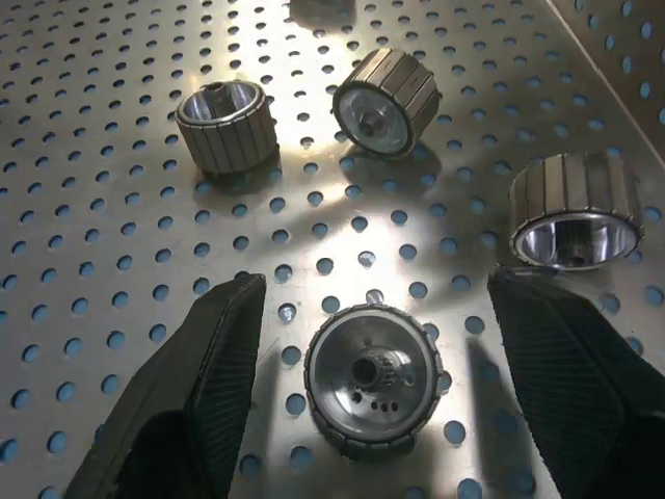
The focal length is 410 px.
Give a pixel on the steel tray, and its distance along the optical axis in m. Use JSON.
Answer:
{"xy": [94, 43], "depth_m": 0.220}

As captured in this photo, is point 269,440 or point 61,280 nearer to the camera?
point 269,440

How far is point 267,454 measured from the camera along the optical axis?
11.7cm

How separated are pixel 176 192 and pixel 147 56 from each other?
0.318 ft

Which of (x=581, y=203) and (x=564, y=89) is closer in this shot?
(x=581, y=203)

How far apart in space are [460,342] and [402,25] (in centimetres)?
16.5

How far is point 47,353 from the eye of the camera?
0.136m

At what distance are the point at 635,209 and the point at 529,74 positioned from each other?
0.327ft

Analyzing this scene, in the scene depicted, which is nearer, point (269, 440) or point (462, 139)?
point (269, 440)

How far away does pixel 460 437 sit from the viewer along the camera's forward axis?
0.115 meters

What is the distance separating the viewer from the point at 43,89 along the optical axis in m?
0.204

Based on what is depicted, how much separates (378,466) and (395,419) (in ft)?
0.069

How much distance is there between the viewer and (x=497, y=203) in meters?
0.152

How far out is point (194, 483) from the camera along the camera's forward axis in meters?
0.066

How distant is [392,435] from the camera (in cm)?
10.0

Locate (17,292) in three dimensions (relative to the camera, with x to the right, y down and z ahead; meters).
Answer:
(-0.117, 0.014, 0.149)

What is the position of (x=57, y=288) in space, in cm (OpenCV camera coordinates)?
(-10.1, 1.3, 14.8)

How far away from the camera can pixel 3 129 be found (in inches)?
7.57
